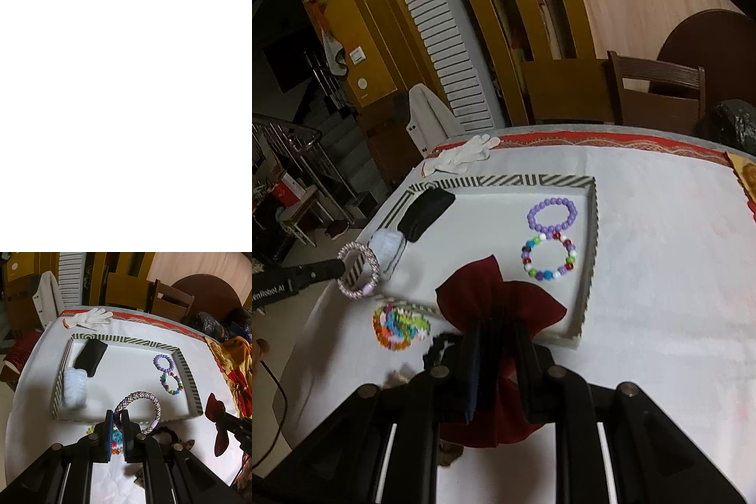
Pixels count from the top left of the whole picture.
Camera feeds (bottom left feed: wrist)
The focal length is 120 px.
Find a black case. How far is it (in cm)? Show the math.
Pixel: (91, 357)
Opposite edges: (80, 352), (100, 361)
Span in pixels = √((100 − 80)² + (361 − 352)²) = 22 px
True span ≈ 5.1 cm
Distance from the camera = focal length × true span ÷ span in pixels = 120 × 5.1 ÷ 22 = 27.8 cm
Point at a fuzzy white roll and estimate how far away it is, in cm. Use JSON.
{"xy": [74, 386], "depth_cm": 21.5}
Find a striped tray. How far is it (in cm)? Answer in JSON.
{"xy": [187, 369], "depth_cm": 30.9}
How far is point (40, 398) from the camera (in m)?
0.220
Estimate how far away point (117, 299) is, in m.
0.780
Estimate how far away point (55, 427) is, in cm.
19.8
